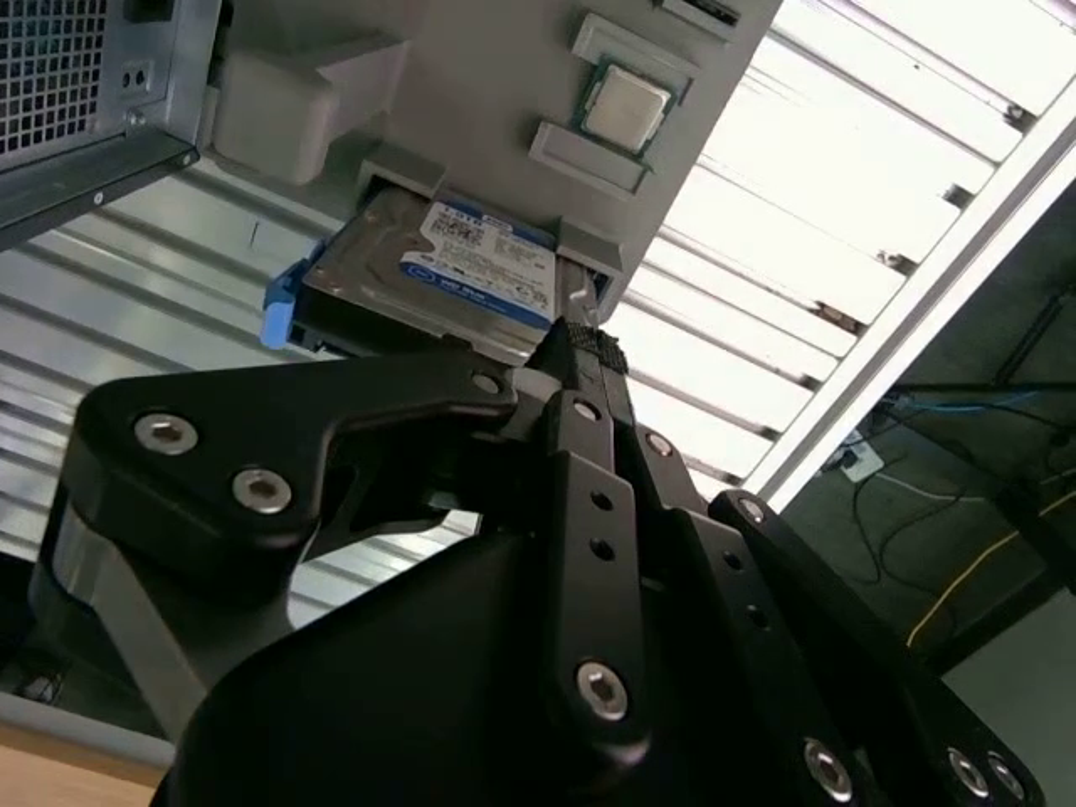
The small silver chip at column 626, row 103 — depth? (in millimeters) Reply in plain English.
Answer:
The small silver chip at column 626, row 103 appears at a camera distance of 297 mm.
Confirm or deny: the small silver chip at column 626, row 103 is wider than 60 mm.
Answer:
no
